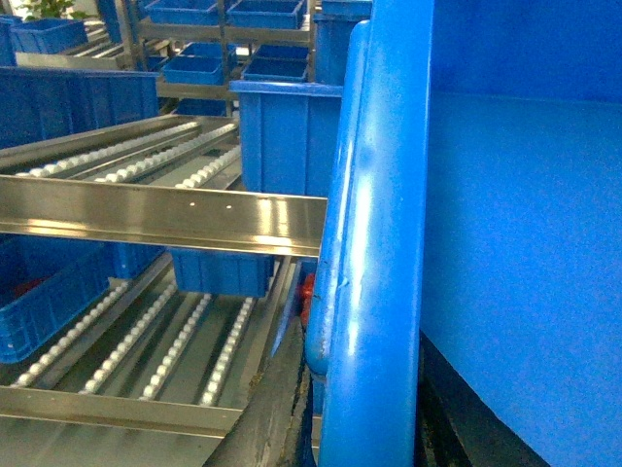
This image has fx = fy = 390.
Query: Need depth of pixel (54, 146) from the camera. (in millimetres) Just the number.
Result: 922
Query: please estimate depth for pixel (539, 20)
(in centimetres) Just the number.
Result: 23
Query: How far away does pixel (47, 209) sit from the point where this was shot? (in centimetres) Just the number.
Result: 64
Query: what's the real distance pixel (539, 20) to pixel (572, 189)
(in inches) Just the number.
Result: 4
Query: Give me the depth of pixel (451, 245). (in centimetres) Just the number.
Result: 23
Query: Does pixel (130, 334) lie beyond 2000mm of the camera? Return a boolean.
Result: False
